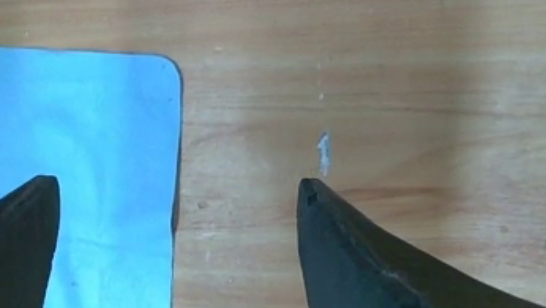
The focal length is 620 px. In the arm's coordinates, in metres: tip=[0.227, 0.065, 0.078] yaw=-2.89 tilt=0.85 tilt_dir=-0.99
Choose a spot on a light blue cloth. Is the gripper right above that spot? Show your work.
Light blue cloth: pixel (86, 117)
Going straight down, the gripper lands at: (249, 155)
Gap right in the image ~ -0.063 m
Gap up in the image ~ 0.010 m
Image right, in the arm's axes = (cos(yaw), sin(yaw)) = (cos(-2.89), sin(-2.89)) = (-0.969, -0.249)
Image up, in the arm's axes = (-sin(yaw), cos(yaw)) = (0.249, -0.969)
Move = gap right * image right + gap up * image up = -0.063 * (-0.969, -0.249) + 0.010 * (0.249, -0.969) = (0.064, 0.006) m
Goal = tip + move = (0.227, 0.065) + (0.064, 0.006) = (0.291, 0.071) m
Distance to move = sqrt(0.064**2 + 0.006**2) = 0.064 m
Lined up (within 0.02 m)? 0.064 >= 0.02, so no
